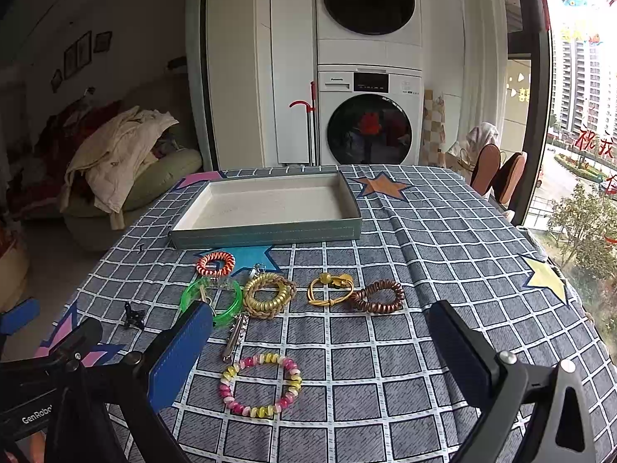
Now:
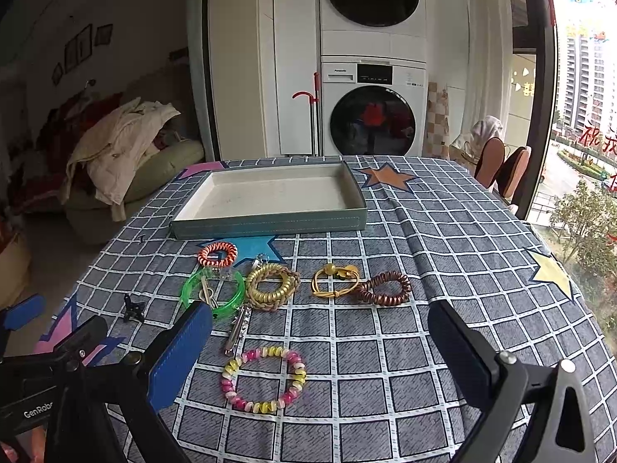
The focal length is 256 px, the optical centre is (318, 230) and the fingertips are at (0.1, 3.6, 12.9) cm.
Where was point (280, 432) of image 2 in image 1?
[277, 436]
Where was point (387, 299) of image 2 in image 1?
[381, 307]
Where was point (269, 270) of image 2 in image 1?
[266, 279]
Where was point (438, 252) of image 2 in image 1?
[432, 260]
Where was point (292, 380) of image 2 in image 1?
[288, 386]
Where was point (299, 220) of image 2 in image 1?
[295, 230]
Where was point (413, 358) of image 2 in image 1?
[406, 364]
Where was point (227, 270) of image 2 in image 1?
[224, 279]
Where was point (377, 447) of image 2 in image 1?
[370, 450]
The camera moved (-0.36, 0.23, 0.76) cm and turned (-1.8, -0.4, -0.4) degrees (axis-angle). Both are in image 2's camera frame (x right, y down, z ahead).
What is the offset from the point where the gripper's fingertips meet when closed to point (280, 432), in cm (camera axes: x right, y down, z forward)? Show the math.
Match in image 1: (277, 436)
Lens distortion: too large to triangulate
Depth by eye: about 14.7 cm
Right of the camera: about -2.8 cm
Down from the camera: about 15.2 cm
Offset = (right, down, depth) - fingertips = (-2.8, 15.2, 14.7) - (0.1, 3.6, 12.9) = (-2.9, 11.6, 1.8) cm
Is that point where the fingertips would close? no
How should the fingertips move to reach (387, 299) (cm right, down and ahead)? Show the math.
Match in image 1: (381, 307)
Lens distortion: small
With the camera's turn undone = (381, 307) rotated by (1.8, 0.4, 0.4) degrees = (382, 299)
Parallax in x = 382 - 387 = -5 px, too small to triangulate
Depth by eye: about 24.4 cm
Right of the camera: about 6.9 cm
Down from the camera: about 6.9 cm
Offset = (right, down, depth) - fingertips = (6.9, 6.9, 24.4) - (0.1, 3.6, 12.9) = (6.8, 3.3, 11.5) cm
Is that point where the fingertips would close? no
